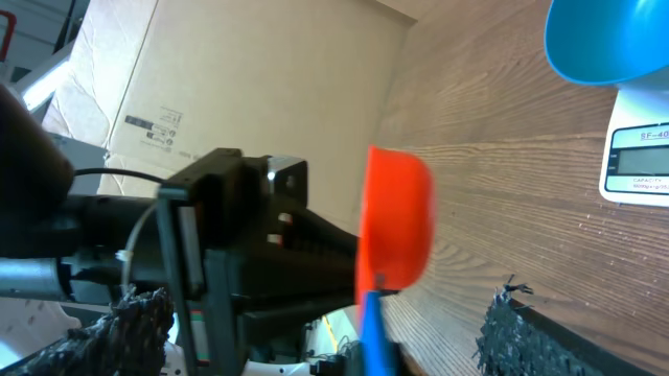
Query: Break down the path from the hand to the orange scoop into its three gripper-frame parts. Write numbers in words.
Result: Right three centimetres, up one centimetre, forward four centimetres.
Query: Please report the left/right offset of the scale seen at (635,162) from the gripper. Write numbers in words.
Result: Right twenty-five centimetres.
Query: Going 10 centimetres along the direction the fingers point: short of the scale still? Answer yes or no.
Result: Yes.
